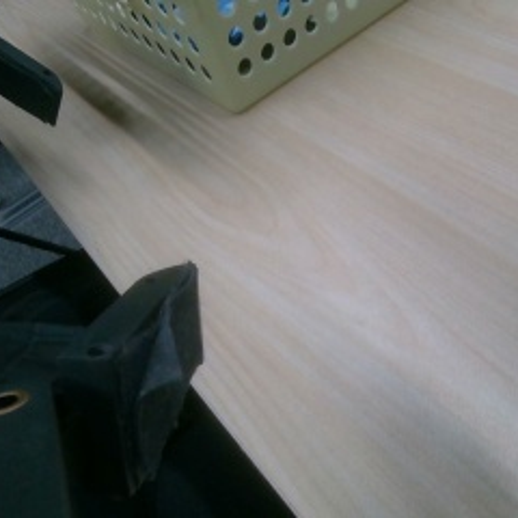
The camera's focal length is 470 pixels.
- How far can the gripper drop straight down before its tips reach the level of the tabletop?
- approximately 5.1 cm
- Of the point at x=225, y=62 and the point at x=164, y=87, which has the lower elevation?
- the point at x=164, y=87
